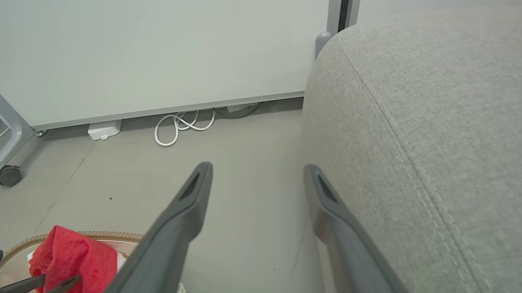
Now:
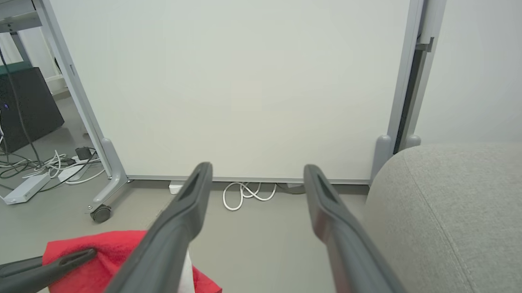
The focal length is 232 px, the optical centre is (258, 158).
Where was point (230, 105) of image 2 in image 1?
[128, 9]
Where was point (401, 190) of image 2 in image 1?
[333, 75]
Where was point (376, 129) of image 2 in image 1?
[315, 25]
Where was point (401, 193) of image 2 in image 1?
[333, 79]
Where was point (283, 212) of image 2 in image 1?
[224, 139]
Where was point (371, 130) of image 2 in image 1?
[310, 27]
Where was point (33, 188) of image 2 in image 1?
out of view
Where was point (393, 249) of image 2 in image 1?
[324, 147]
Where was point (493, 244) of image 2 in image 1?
[441, 109]
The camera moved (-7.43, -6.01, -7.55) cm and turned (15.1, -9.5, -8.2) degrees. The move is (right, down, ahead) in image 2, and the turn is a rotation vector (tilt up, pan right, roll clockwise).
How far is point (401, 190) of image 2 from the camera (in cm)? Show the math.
In image 1: (333, 75)
Lens distortion: small
Corrected for the turn = (333, 75) rotated by (-15.1, 9.5, 8.2) degrees = (380, 150)
Disparity in y = 150 - 190 = -40 px
Pixels from centre = 150 - 158 = -8 px
Depth = (focal length * move down - pixels from centre * move ahead) / disparity = (232 * (-6.01) - (-8) * (-7.55)) / (-40) = (-1394.32 - 60.4) / (-40) = -1454.72 / (-40) = 36.4 cm
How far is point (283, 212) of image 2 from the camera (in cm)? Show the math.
In image 1: (224, 139)
Lens distortion: small
Corrected for the turn = (224, 139) rotated by (-15.1, 9.5, 8.2) degrees = (261, 199)
Disparity in x = 261 - 283 = -22 px
Pixels from centre = 261 - 258 = 3 px
Depth = (focal length * move right - pixels from centre * move ahead) / disparity = (232 * (-7.43) - 3 * (-7.55)) / (-22) = (-1723.76 - (-22.65)) / (-22) = -1701.11 / (-22) = 77.3 cm
